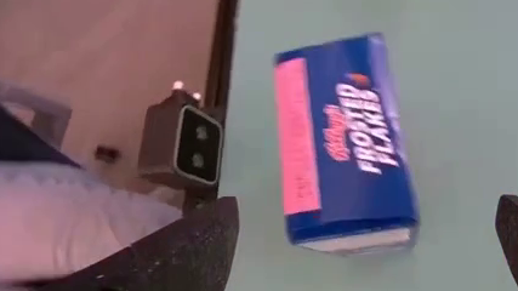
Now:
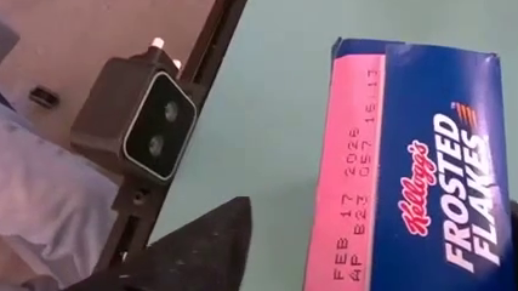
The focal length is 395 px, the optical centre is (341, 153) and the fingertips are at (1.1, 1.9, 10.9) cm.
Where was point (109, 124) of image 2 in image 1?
[160, 154]
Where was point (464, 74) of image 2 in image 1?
[358, 53]
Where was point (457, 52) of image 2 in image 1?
[351, 41]
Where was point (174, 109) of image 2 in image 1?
[203, 131]
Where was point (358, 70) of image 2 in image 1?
[289, 73]
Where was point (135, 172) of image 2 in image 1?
[190, 185]
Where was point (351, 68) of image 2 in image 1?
[284, 72]
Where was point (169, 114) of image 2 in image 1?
[200, 135]
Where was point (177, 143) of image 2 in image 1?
[213, 155]
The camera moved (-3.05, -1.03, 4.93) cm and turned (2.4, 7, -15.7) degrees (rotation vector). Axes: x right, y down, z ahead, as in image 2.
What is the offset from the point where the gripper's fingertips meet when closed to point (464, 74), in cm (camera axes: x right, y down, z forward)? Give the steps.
Same point in image 1: (358, 53)
Lens distortion: small
Corrected for the turn = (358, 53) rotated by (-2.4, -7, 15.7) degrees = (334, 72)
Parallax in x = 334 - 464 = -130 px
Pixels from centre = 334 - 341 = -7 px
Depth = (focal length · move right - pixels from centre · move ahead) / parallax = (395 · (-3.05) - (-7) · 4.93) / (-130) = (-1204.75 - (-34.51)) / (-130) = -1170.24 / (-130) = 9.0 cm
Right of the camera = (x - centre x) · depth / focal length = (464 - 341) · 9.0 / 395 = 2.8 cm
Down from the camera = (y - centre y) · depth / focal length = (74 - 153) · 9.0 / 395 = -1.8 cm
Offset = (right, down, depth) - fingertips = (2.8, -1.8, 9.0) - (1.1, 1.9, 10.9) = (1.7, -3.7, -1.9) cm
Between the fingers? no
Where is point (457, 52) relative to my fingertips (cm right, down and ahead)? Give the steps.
Same point in image 1: (351, 41)
Lens distortion: small
Corrected for the turn = (351, 41) rotated by (-2.4, -7, 15.7) degrees = (331, 59)
Parallax in x = 331 - 457 = -126 px
Pixels from centre = 331 - 341 = -10 px
Depth = (focal length · move right - pixels from centre · move ahead) / parallax = (395 · (-3.05) - (-10) · 4.93) / (-126) = (-1204.75 - (-49.3)) / (-126) = -1155.45 / (-126) = 9.2 cm
Right of the camera = (x - centre x) · depth / focal length = (457 - 341) · 9.2 / 395 = 2.7 cm
Down from the camera = (y - centre y) · depth / focal length = (52 - 153) · 9.2 / 395 = -2.4 cm
Offset = (right, down, depth) - fingertips = (2.7, -2.4, 9.2) - (1.1, 1.9, 10.9) = (1.6, -4.3, -1.7) cm
Between the fingers? no
